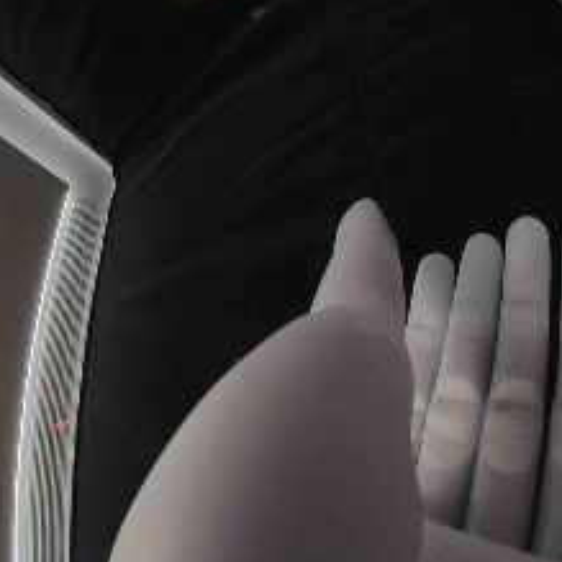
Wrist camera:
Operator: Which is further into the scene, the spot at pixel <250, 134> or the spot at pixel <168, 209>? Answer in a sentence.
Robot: Of the spot at pixel <250, 134> and the spot at pixel <168, 209>, the one sitting further away is the spot at pixel <168, 209>.
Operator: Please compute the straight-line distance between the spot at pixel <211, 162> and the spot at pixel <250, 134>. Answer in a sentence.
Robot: From the spot at pixel <211, 162> to the spot at pixel <250, 134> it is 17.6 centimeters.
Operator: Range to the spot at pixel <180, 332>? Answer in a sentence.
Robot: Judging by eye, the spot at pixel <180, 332> is 102.2 centimeters from the camera.
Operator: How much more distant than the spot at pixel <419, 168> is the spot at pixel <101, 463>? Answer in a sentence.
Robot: The depth of the spot at pixel <101, 463> exceeds that of the spot at pixel <419, 168> by 43.5 centimeters.
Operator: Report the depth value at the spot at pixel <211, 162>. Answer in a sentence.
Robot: The distance from the camera to the spot at pixel <211, 162> is 119.3 centimeters.
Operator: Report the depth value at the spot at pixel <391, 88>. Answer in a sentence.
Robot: The estimated depth of the spot at pixel <391, 88> from the camera is 79.6 centimeters.
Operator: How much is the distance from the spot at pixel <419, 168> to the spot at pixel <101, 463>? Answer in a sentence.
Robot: The vector from the spot at pixel <419, 168> to the spot at pixel <101, 463> has a length of 126.7 centimeters.
